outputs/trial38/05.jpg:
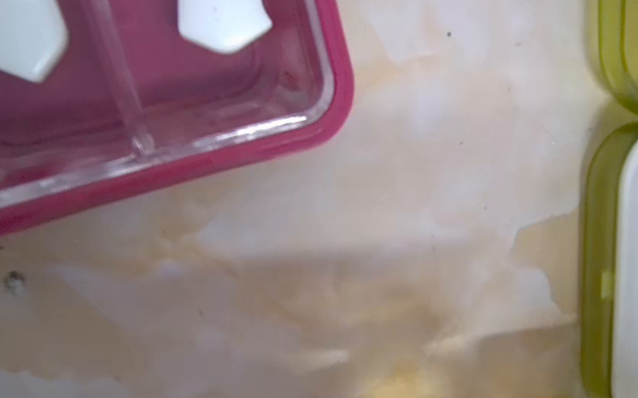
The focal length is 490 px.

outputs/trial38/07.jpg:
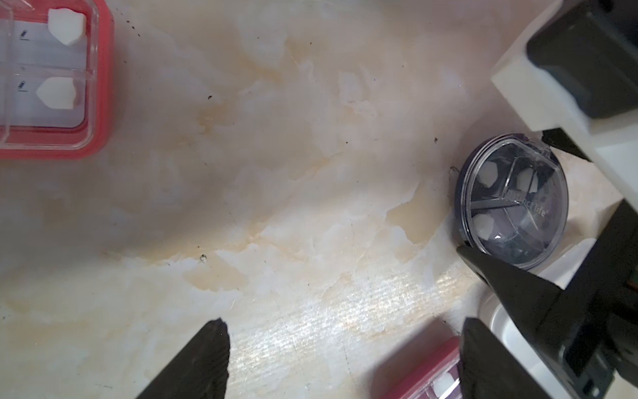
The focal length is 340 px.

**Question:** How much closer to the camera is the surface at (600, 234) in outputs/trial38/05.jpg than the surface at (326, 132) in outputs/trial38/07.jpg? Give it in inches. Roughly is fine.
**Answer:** 3 inches

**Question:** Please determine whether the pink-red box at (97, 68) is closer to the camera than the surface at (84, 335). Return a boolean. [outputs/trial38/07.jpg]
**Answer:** true

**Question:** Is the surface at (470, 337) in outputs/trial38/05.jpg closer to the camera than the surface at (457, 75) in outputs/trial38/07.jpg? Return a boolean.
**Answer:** true

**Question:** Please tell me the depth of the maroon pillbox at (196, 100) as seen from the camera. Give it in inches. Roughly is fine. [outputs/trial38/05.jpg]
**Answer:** around 3 inches

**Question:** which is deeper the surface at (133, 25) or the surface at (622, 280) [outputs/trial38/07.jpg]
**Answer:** the surface at (133, 25)

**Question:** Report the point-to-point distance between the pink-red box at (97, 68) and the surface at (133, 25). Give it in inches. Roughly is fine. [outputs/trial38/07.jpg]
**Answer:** around 1 inch

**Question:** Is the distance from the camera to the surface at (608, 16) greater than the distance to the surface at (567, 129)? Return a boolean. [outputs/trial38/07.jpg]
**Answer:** false

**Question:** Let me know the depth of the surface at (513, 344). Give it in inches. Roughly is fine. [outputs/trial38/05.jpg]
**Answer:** around 4 inches

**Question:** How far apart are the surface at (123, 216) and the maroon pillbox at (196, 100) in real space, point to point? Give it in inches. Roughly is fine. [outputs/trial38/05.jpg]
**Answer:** around 1 inch

